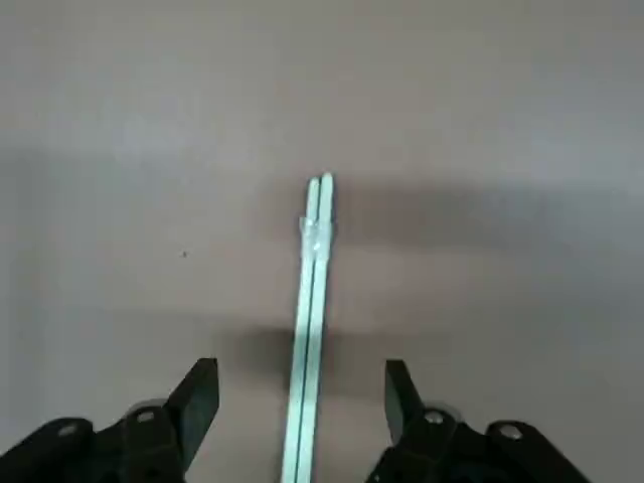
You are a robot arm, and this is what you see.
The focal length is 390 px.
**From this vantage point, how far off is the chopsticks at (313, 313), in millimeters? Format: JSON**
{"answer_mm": 193}

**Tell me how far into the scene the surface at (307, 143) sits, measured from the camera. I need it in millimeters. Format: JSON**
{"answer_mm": 182}

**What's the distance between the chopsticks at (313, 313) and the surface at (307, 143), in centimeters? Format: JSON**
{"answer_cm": 8.2}

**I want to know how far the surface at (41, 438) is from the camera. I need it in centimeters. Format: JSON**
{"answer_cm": 9.4}

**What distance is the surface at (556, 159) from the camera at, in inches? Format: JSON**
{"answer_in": 7.1}

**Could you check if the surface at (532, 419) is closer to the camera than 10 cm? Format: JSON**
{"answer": false}

